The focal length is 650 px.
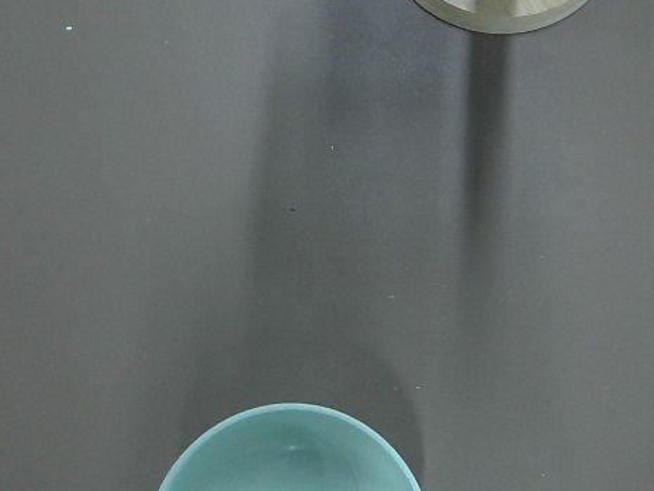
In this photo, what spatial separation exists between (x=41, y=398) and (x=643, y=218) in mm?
362

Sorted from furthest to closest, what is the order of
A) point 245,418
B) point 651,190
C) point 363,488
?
point 651,190 > point 363,488 > point 245,418

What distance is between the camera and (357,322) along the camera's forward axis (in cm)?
37.5

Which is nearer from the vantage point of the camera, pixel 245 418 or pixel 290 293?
pixel 245 418

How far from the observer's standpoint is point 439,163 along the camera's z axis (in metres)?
0.39

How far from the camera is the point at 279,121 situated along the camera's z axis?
398 millimetres

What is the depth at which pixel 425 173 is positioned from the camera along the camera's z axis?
1.266ft

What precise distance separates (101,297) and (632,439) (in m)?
0.31

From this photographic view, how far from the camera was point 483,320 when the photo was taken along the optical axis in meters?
0.37

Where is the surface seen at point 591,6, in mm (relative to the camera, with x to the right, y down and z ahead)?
(165, -150, 396)

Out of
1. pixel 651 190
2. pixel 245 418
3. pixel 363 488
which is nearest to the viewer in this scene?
pixel 245 418

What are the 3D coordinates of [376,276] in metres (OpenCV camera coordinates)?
(0.029, 0.018, 0.378)

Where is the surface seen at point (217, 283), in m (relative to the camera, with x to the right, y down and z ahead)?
(-0.064, 0.022, 0.384)

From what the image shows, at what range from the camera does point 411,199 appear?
38.4 centimetres

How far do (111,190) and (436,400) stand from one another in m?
0.23

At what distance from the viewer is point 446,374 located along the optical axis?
366 millimetres

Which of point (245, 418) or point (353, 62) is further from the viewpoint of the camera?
point (353, 62)

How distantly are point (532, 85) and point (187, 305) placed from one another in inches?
9.66

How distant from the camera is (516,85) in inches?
15.38

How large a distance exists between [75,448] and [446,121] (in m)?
0.28

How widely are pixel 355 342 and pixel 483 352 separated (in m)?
0.07

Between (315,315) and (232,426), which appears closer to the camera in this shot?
(232,426)

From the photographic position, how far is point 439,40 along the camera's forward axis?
0.40m
